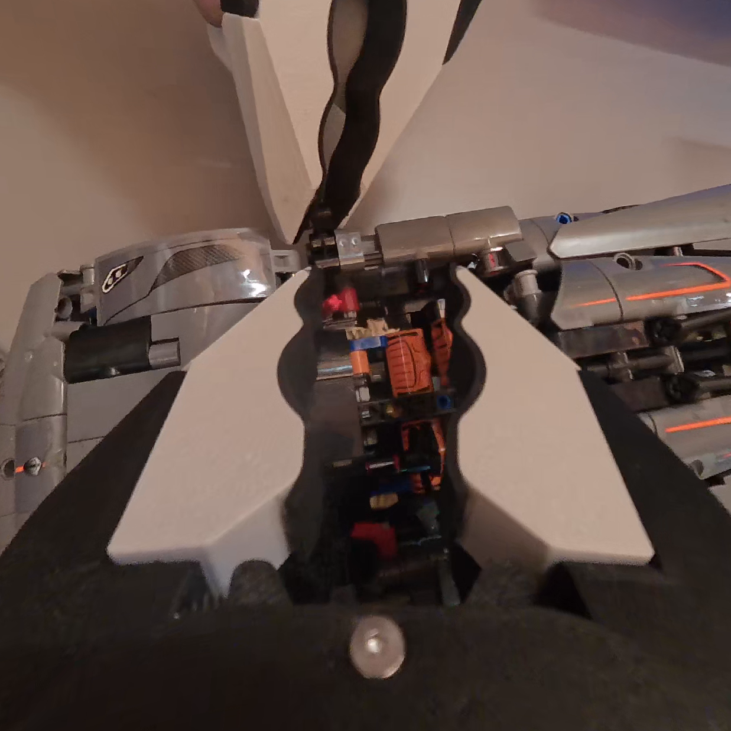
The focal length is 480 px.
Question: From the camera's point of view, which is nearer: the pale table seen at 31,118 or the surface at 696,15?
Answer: pale table seen at 31,118

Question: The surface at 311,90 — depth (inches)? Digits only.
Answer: 4.6

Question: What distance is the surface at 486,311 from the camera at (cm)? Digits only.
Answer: 10.9

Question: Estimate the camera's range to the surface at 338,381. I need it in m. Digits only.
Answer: 0.147

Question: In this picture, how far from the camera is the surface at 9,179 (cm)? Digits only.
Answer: 19.0

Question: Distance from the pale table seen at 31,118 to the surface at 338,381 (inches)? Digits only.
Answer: 7.0

